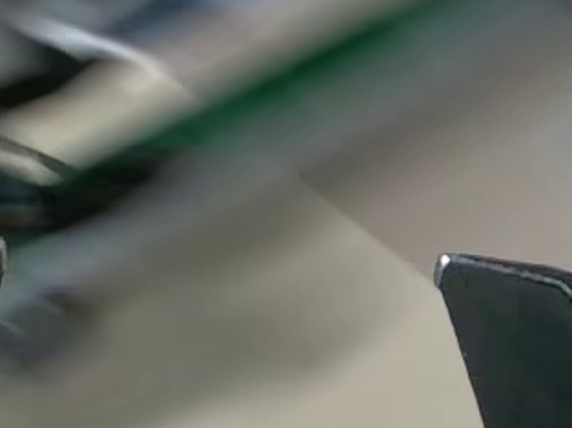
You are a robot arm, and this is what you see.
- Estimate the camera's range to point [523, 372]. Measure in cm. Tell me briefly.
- Roughly 8.8 centimeters.
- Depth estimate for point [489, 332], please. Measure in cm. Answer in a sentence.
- Its depth is about 9.6 centimeters.
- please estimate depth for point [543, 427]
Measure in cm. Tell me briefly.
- Approximately 8.4 centimeters.
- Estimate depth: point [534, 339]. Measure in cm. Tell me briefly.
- Somewhere near 8.6 centimeters.
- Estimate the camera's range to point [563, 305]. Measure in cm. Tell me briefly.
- Looks like 8.1 centimeters.
